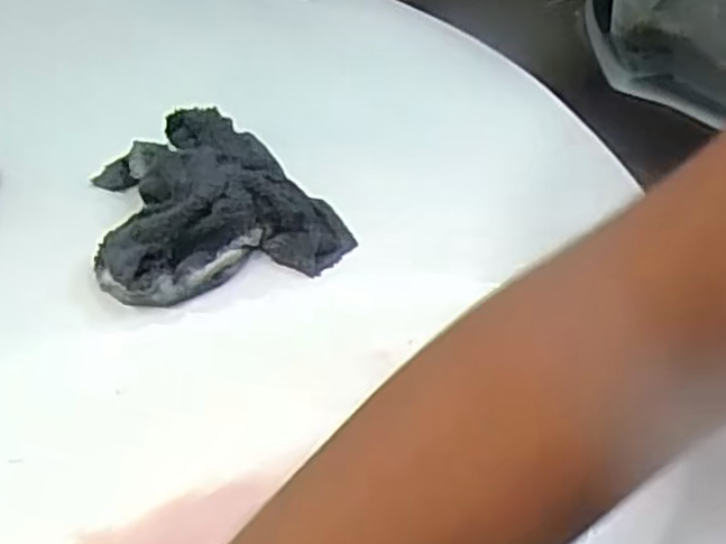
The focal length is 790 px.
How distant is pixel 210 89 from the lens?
101.8cm

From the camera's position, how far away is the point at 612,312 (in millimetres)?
220

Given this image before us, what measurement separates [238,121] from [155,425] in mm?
699

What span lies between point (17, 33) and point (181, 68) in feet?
0.697

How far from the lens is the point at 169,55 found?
3.244ft

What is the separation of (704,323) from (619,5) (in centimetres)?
167.4

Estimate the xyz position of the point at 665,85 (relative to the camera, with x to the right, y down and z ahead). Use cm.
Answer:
(64.7, -39.9, 173.5)

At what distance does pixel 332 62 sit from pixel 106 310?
0.597 metres

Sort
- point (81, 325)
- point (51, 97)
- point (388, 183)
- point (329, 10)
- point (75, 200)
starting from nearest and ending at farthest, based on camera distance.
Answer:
point (81, 325), point (75, 200), point (329, 10), point (51, 97), point (388, 183)

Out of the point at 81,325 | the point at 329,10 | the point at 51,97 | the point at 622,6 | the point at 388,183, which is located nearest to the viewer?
the point at 81,325

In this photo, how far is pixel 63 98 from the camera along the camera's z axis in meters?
1.036

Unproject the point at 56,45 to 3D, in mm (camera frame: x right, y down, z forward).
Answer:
(-391, -290, 990)

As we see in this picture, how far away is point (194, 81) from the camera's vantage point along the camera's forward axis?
39.75 inches

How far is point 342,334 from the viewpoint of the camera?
1.592 ft

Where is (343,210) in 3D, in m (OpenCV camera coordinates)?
(-0.029, -0.092, 1.180)

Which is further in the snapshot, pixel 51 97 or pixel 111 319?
pixel 51 97

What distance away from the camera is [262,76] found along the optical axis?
0.999 m

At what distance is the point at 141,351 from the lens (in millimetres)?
442

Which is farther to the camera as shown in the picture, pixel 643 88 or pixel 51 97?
pixel 643 88

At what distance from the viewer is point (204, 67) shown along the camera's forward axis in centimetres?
99.2

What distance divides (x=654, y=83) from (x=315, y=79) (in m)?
1.040

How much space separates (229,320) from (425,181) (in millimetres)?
705

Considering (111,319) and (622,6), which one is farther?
(622,6)
